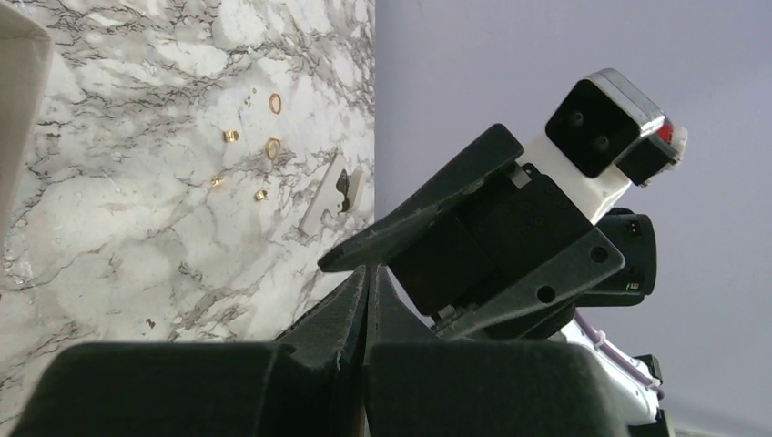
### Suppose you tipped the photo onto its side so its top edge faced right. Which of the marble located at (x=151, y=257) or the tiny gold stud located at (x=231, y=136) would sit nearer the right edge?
the tiny gold stud

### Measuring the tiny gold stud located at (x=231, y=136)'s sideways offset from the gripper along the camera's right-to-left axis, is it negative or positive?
positive

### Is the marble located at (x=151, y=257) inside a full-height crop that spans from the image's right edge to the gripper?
no

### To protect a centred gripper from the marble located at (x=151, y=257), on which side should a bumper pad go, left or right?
left

